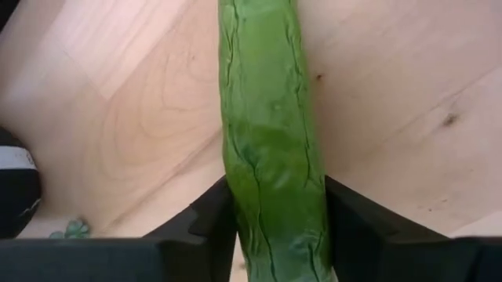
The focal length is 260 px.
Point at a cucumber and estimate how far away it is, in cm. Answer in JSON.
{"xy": [271, 153], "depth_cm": 7.9}
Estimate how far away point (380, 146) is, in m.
0.100
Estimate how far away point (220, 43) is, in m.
0.085
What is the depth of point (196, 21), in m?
0.106
